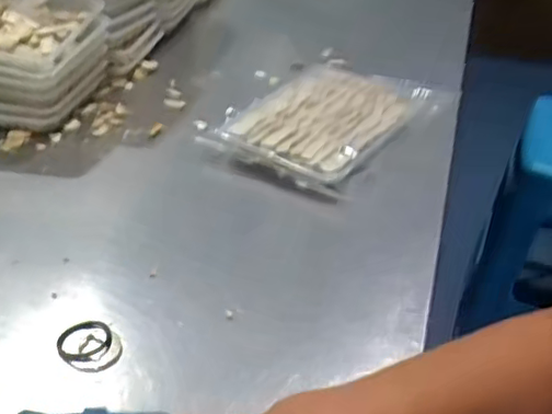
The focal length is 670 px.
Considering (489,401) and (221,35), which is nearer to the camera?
(489,401)

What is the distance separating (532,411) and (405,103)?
51.7 centimetres

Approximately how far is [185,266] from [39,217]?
0.186 meters

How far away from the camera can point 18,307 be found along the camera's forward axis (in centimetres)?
55.4

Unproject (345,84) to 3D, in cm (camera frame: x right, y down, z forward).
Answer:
(8.8, -15.5, 84.5)

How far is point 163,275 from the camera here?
58.5 centimetres

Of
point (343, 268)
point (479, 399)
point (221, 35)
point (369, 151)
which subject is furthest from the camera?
point (221, 35)

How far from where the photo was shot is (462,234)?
58.97 inches

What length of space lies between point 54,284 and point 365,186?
317 millimetres

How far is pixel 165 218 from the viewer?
0.651m

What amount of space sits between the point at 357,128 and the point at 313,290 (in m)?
0.253

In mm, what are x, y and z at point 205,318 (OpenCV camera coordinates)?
(-57, 89, 536)

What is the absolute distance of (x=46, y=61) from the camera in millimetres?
744

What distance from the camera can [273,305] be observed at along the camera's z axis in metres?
0.555

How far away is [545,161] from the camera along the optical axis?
1.379 m

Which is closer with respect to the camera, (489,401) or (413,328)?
(489,401)

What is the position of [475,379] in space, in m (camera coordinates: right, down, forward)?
(0.102, 0.088, 0.342)

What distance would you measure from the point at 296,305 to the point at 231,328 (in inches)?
2.37

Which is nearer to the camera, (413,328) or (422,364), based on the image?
(422,364)

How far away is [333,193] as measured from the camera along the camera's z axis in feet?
2.209

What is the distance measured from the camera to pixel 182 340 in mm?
525

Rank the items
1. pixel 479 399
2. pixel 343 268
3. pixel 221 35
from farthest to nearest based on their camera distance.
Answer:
pixel 221 35, pixel 343 268, pixel 479 399

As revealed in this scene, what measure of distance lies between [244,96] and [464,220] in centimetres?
75.8
